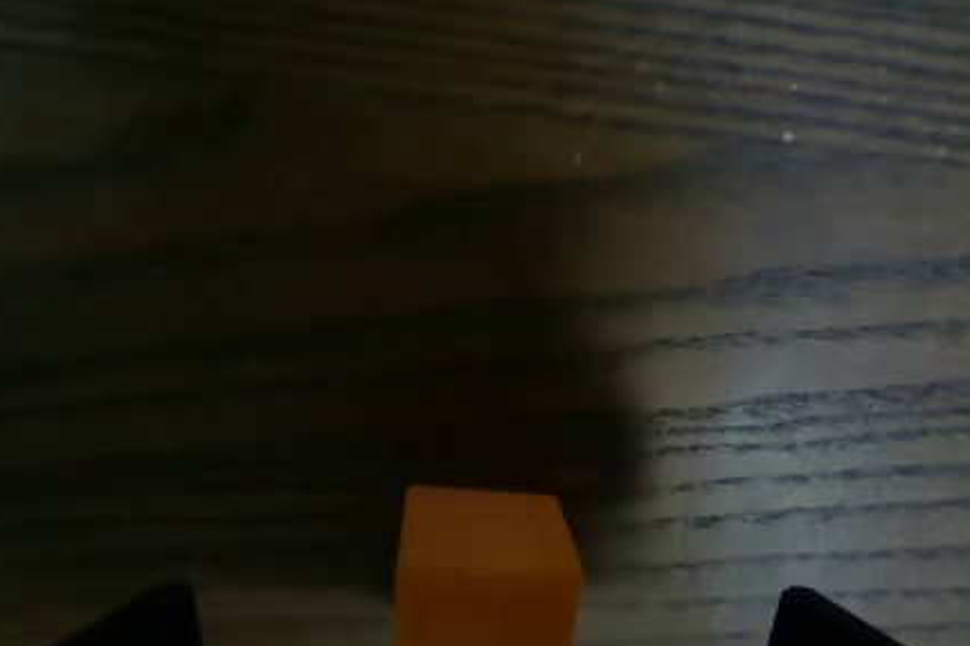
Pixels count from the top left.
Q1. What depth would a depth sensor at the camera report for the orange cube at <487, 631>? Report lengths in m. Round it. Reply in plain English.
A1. Relative to the camera, the orange cube at <487, 631> sits at a depth of 0.10 m.

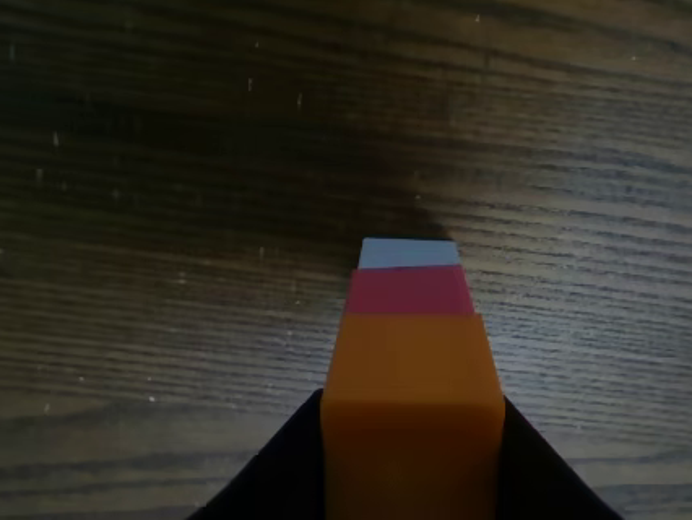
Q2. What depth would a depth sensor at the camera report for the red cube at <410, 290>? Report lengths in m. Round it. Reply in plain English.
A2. Relative to the camera, the red cube at <410, 290> sits at a depth of 0.11 m.

